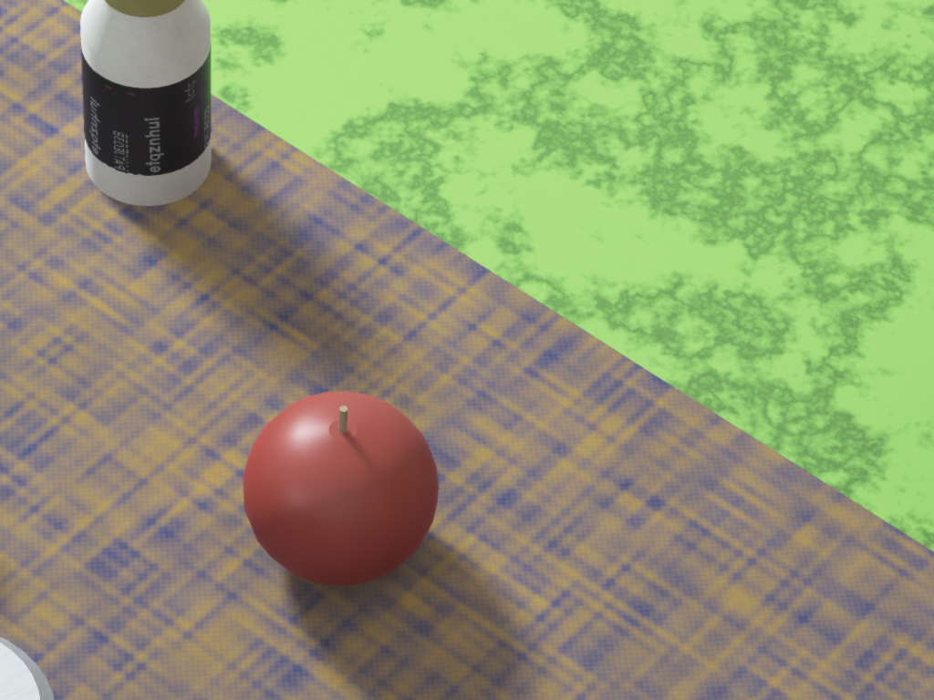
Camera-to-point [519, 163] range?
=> 2.52 m.
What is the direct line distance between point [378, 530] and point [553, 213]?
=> 1.31 m.
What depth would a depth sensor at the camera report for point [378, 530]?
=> 1.19 m.
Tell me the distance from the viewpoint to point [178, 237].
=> 1.32 m.
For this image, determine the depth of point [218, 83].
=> 2.56 m.
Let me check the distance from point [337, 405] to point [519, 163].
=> 1.33 m.
